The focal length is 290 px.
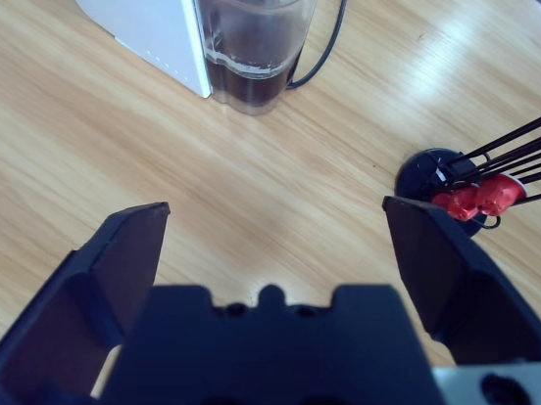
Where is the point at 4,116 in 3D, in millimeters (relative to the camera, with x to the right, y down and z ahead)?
(-278, -90, 302)

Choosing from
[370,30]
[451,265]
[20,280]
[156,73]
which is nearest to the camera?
[451,265]

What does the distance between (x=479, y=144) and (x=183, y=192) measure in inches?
14.00

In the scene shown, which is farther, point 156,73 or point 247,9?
point 156,73

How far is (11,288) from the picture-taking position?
269mm

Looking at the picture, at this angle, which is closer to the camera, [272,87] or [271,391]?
[271,391]

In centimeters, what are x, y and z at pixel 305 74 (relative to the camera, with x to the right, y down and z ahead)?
(4.1, -15.0, 35.1)

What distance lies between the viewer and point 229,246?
0.988 ft

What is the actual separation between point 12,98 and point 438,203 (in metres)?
0.46

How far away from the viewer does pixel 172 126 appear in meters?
0.32

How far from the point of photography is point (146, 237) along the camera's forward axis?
0.11 m

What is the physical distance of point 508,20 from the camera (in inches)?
15.85

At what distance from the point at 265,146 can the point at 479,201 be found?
0.687 feet

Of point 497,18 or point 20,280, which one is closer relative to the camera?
point 20,280

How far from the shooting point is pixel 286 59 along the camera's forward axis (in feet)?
0.86

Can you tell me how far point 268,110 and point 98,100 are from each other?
182 mm

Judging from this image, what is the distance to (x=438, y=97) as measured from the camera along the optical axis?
365mm

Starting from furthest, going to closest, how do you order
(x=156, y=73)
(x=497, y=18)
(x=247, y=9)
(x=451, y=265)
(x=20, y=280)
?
(x=497, y=18) > (x=156, y=73) > (x=20, y=280) > (x=247, y=9) > (x=451, y=265)

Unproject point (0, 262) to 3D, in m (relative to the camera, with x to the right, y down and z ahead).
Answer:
(-0.260, 0.058, 0.273)

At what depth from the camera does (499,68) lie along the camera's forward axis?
1.258 feet

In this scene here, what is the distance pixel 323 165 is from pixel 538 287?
11.39 inches

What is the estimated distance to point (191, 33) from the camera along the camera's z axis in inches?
9.40

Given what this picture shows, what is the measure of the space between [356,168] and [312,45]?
160mm
